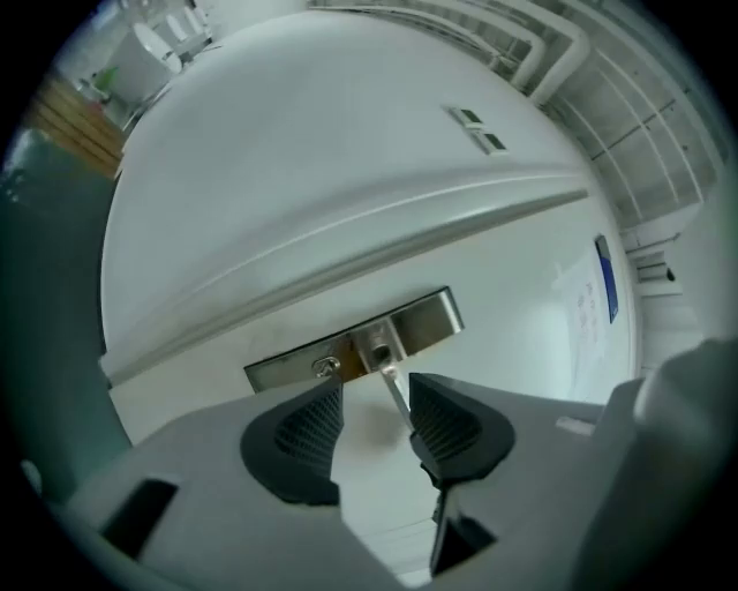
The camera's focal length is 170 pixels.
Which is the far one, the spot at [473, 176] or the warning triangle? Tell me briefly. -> I don't see a warning triangle.
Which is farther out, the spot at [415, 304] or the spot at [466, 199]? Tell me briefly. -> It would be the spot at [466, 199].
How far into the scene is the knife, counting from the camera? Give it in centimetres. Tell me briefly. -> I can't answer that: there isn't a knife in the photo.
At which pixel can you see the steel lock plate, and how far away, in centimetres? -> [352, 343], 22cm
